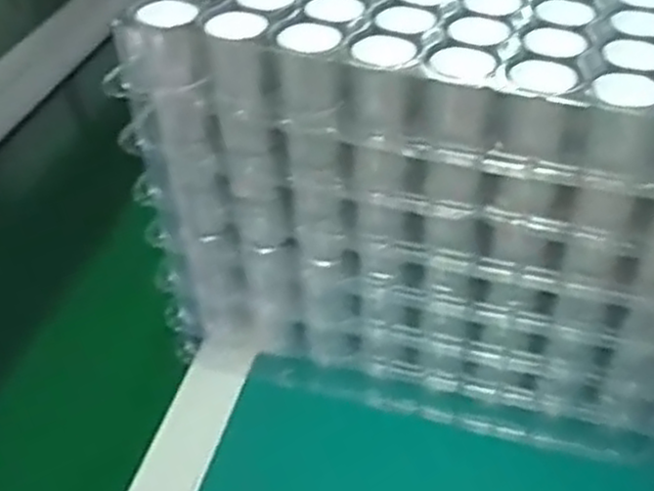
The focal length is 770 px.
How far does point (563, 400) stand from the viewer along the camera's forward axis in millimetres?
480

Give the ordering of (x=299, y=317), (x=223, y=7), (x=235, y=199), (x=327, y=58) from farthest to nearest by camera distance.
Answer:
(x=299, y=317) > (x=235, y=199) > (x=223, y=7) > (x=327, y=58)

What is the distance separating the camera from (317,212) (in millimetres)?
449

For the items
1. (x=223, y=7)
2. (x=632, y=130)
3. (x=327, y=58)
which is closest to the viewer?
(x=632, y=130)

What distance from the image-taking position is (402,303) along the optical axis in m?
0.471

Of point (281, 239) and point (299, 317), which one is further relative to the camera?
point (299, 317)

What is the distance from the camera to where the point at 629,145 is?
1.125 ft

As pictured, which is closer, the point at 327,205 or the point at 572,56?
the point at 572,56

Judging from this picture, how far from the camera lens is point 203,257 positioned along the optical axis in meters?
0.513

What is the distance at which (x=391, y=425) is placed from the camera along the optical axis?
543 millimetres

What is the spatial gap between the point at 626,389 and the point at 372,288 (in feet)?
0.538

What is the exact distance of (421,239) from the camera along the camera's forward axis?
43.5cm

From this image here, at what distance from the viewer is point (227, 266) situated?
511 mm

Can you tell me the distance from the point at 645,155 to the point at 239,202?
233mm

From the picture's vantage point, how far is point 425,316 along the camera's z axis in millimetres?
478

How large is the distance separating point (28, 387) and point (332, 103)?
295 millimetres

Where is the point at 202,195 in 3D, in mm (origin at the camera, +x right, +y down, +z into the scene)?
(-73, -31, 476)

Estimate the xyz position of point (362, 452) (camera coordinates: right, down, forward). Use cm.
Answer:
(2.6, 14.4, 54.9)

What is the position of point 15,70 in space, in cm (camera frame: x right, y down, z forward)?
(-32.7, -18.6, 85.7)

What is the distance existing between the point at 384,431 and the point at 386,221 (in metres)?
0.179

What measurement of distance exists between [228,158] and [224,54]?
0.222 ft

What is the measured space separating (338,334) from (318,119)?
0.541 ft

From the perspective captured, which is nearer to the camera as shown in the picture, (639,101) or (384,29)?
(639,101)
